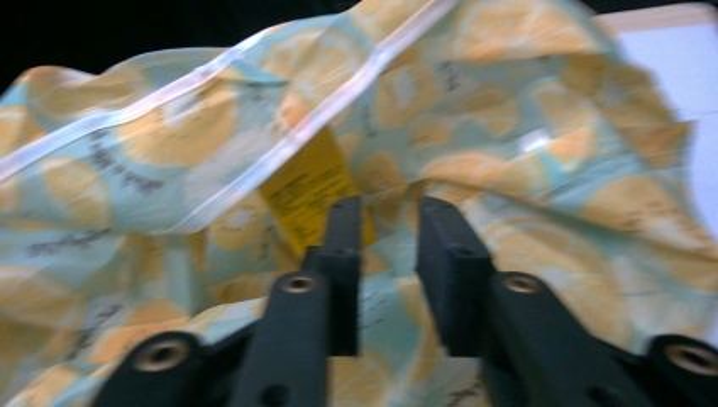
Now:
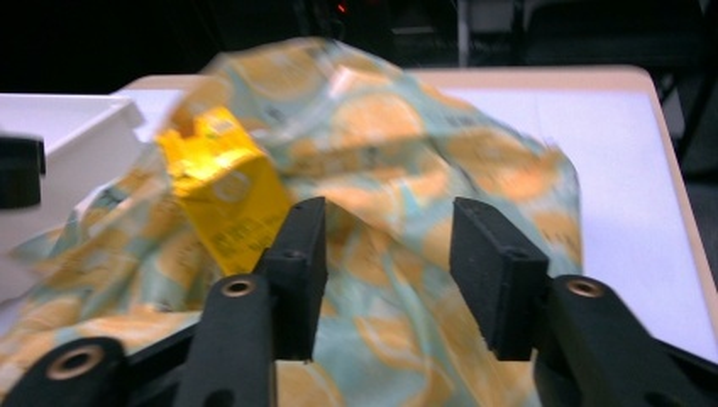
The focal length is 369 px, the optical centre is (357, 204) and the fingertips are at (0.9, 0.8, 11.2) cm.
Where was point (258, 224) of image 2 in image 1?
[316, 180]
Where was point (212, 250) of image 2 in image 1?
[269, 208]
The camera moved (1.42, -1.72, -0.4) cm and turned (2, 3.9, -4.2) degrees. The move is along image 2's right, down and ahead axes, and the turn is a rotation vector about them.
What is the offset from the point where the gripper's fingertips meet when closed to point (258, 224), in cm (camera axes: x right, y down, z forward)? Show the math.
Same point in image 1: (316, 180)
Lens distortion: small
With the camera's turn undone = (316, 180) rotated by (-2, -3.9, 4.2) degrees = (292, 189)
Parallax in y = 189 - 224 = -35 px
Pixels from centre = 189 - 204 = -15 px
Depth = (focal length * move down - pixels from centre * move ahead) / parallax = (369 * (-1.72) - (-15) * (-0.4)) / (-35) = (-634.68 - 6) / (-35) = -640.68 / (-35) = 18.3 cm
Right of the camera = (x - centre x) * depth / focal length = (258 - 357) * 18.3 / 369 = -4.9 cm
Down from the camera = (y - centre y) * depth / focal length = (224 - 204) * 18.3 / 369 = 1.0 cm
From the fingertips = (right, down, depth) - fingertips = (-4.9, 1.0, 18.3) - (0.9, 0.8, 11.2) = (-5.8, 0.2, 7.1) cm
Would the fingertips close on that exact spot? no
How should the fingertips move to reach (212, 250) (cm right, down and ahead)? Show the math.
Same point in image 1: (269, 208)
Lens distortion: small
With the camera's turn undone = (269, 208) rotated by (-2, -3.9, 4.2) degrees = (241, 214)
Parallax in y = 214 - 250 = -36 px
Pixels from centre = 214 - 204 = 10 px
Depth = (focal length * move down - pixels from centre * move ahead) / parallax = (369 * (-1.72) - 10 * (-0.4)) / (-36) = (-634.68 - (-4)) / (-36) = -630.68 / (-36) = 17.5 cm
Right of the camera = (x - centre x) * depth / focal length = (212 - 357) * 17.5 / 369 = -6.9 cm
Down from the camera = (y - centre y) * depth / focal length = (250 - 204) * 17.5 / 369 = 2.2 cm
From the fingertips = (right, down, depth) - fingertips = (-6.9, 2.2, 17.5) - (0.9, 0.8, 11.2) = (-7.8, 1.4, 6.3) cm
Would the fingertips close on that exact spot? no
